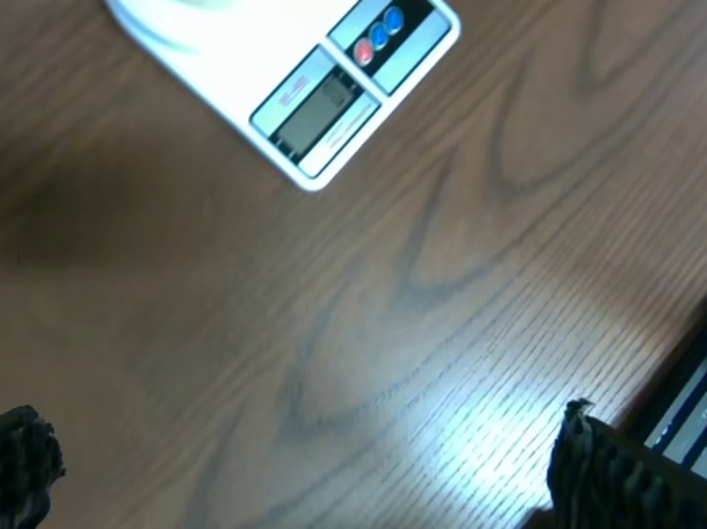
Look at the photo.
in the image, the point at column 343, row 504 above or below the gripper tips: Below.
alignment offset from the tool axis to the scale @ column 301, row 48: Left by 0 cm, then up by 4 cm.
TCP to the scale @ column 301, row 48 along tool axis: 28 cm.
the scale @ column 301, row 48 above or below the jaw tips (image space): Above.
